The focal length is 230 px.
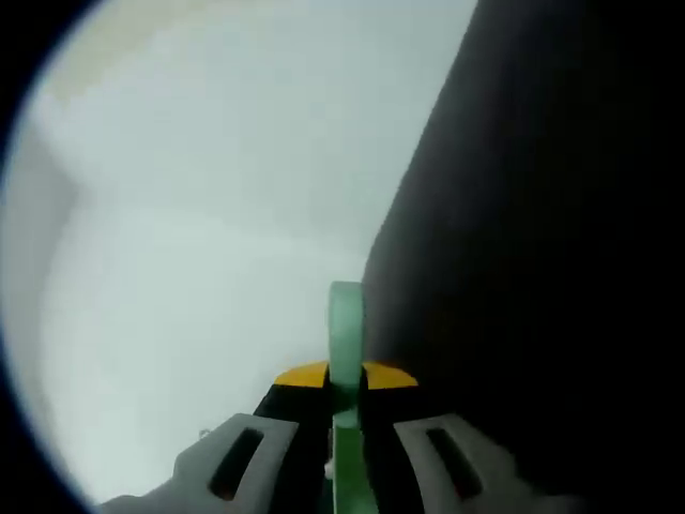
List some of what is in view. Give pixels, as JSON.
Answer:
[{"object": "green handle", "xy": [345, 332]}, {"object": "dark tabletop", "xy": [535, 268]}]

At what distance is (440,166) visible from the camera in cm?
16.2

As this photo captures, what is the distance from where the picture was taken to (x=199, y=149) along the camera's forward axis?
0.973 feet

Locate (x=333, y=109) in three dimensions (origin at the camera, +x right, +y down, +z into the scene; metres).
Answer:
(-0.012, -0.171, 0.217)

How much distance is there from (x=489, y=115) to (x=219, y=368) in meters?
0.614

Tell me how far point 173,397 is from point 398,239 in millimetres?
642

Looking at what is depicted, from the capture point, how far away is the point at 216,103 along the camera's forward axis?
210 millimetres

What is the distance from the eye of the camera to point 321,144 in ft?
0.893

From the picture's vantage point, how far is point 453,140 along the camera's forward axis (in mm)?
138

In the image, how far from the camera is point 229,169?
34.6 centimetres

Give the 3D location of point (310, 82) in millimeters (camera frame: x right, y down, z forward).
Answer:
(-35, -189, 185)

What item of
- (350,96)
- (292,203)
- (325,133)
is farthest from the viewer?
(292,203)

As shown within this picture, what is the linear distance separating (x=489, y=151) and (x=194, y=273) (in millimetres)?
641

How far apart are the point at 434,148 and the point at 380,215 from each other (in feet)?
0.745

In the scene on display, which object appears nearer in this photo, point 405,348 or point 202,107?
point 405,348

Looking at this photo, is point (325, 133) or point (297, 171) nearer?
point (325, 133)

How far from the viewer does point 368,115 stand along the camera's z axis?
0.217m

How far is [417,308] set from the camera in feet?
0.510
